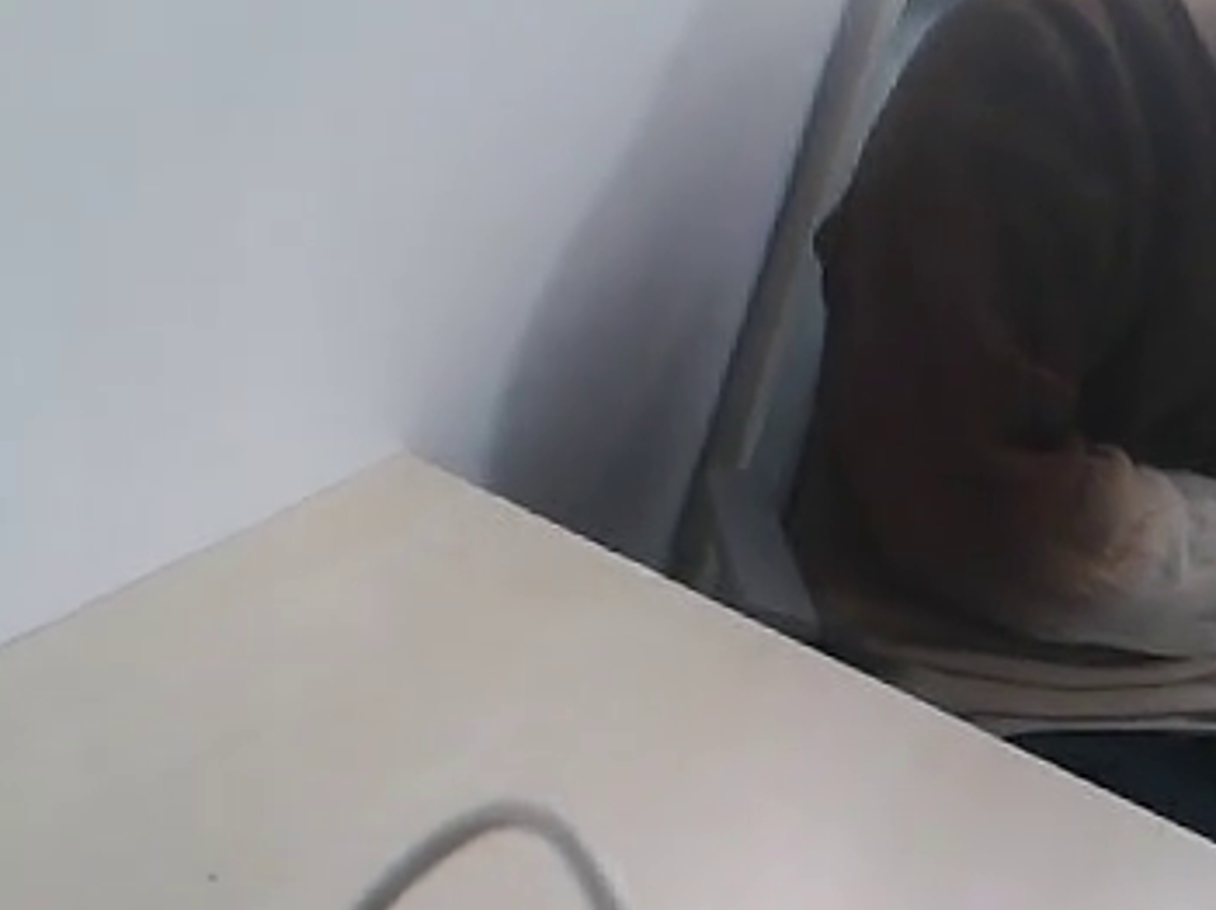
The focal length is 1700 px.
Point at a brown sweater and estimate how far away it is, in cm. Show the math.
Pixel: (1113, 491)
Edges: (1151, 723), (1209, 59)
Span in pixels = √((1209 − 1151)² + (723 − 59)²) = 667 px
Physical span ≈ 38.7 cm
Distance = focal length × physical span / span in pixels = 1700 × 38.7 / 667 = 98.6 cm
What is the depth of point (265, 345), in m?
0.766
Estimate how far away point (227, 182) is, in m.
0.688
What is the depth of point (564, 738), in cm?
75.1
